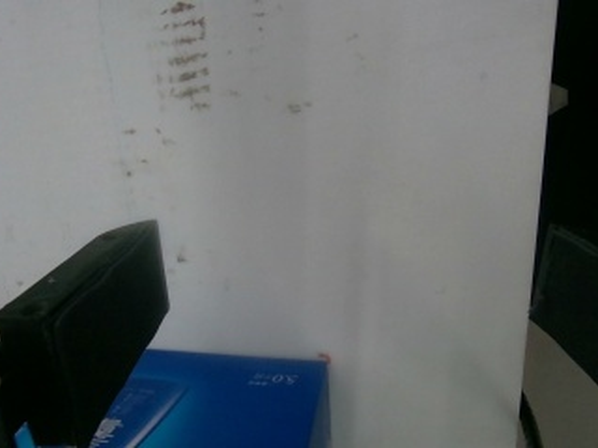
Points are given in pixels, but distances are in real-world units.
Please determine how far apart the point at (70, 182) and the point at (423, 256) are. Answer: Approximately 0.276 m
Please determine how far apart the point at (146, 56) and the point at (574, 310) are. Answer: Approximately 0.299 m
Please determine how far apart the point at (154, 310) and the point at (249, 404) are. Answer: Approximately 0.204 m
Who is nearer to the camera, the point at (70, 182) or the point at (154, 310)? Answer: The point at (154, 310)
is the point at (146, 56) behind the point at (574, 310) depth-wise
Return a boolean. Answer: True
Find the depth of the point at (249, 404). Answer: Approximately 0.267 m
